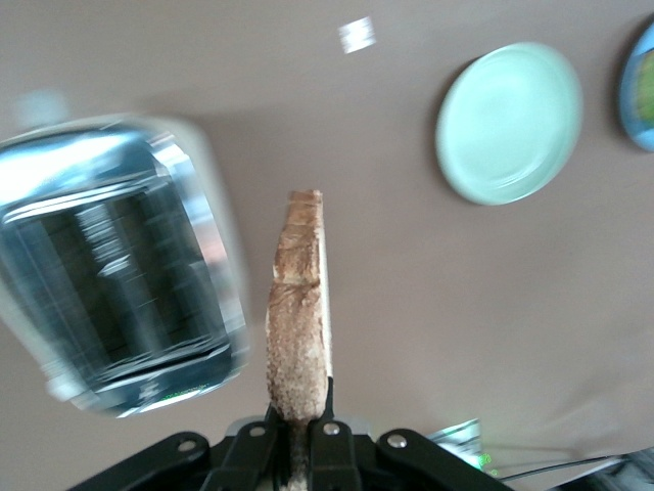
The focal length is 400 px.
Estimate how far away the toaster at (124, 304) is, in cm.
33.4
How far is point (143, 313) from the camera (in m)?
0.33
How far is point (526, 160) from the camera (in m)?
0.55
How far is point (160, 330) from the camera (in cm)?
34.0
